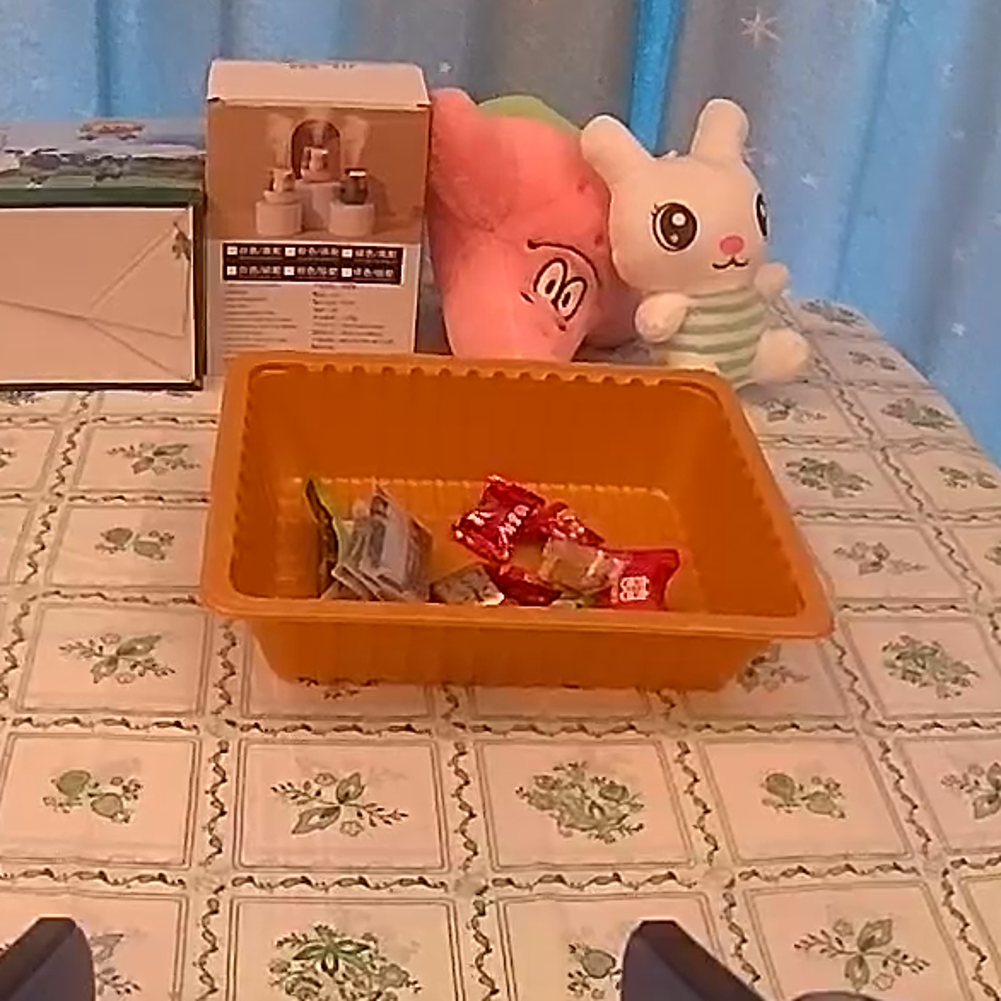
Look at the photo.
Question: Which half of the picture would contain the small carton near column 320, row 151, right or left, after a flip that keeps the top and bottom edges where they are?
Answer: right

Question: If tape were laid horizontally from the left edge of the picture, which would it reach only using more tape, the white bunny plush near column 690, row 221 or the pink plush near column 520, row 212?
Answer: the white bunny plush

